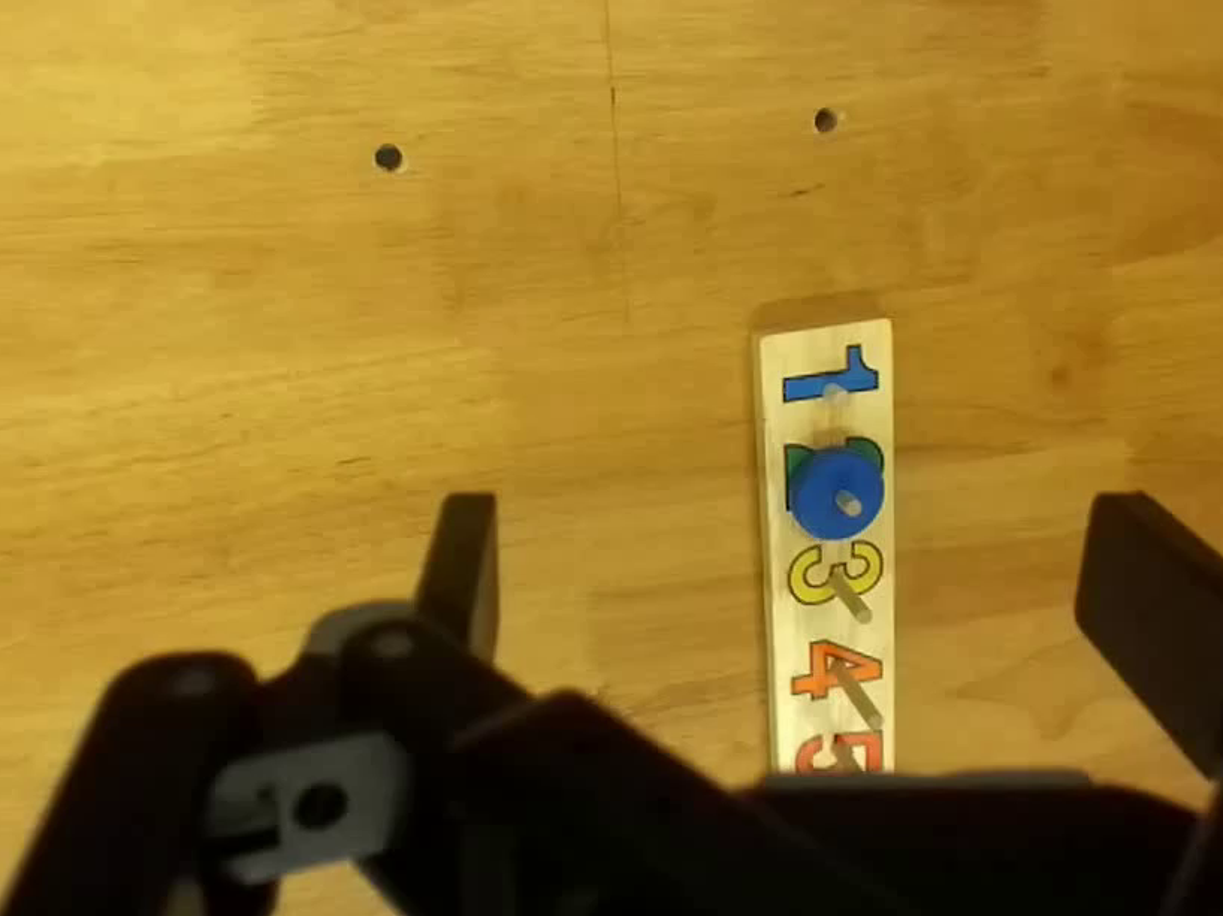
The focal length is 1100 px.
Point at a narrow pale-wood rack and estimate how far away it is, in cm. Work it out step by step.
Pixel: (800, 419)
Opposite edges: (762, 546), (894, 544)
Size in the image = √((894 - 762)² + (546 - 544)²) = 132 px
Actual size ≈ 5.7 cm
Distance = focal length · actual size / size in the image = 1100 · 5.7 / 132 = 47.5 cm
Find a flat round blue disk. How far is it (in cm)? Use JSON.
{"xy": [820, 483], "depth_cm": 43.2}
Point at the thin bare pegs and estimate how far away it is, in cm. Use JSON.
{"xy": [854, 601], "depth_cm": 44.1}
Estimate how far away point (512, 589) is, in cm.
44.1
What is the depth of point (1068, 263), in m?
0.445
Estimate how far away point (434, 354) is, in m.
0.408
